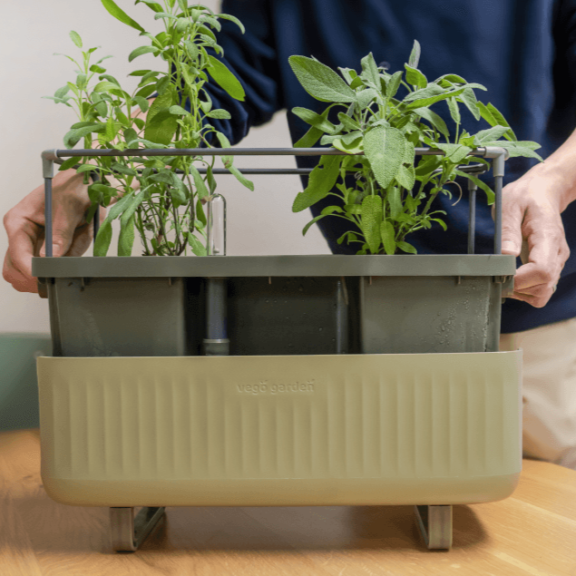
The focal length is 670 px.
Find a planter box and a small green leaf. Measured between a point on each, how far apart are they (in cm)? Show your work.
Planter box: at (281, 431), depth: about 55.7 cm
Small green leaf: at (320, 81), depth: about 56.2 cm
Gap in the image plane: about 29.5 cm
Depth gap = 56.2 - 55.7 = 0.5 cm
Distance = sqrt(gap in the image plane^2 + depth gap^2) = sqrt(29.5^2 + 0.5^2) = 29.5 cm
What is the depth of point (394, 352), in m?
0.565
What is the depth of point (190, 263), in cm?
55.1
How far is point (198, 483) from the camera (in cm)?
55.6
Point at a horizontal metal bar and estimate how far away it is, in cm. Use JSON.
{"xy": [238, 151], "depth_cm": 55.8}
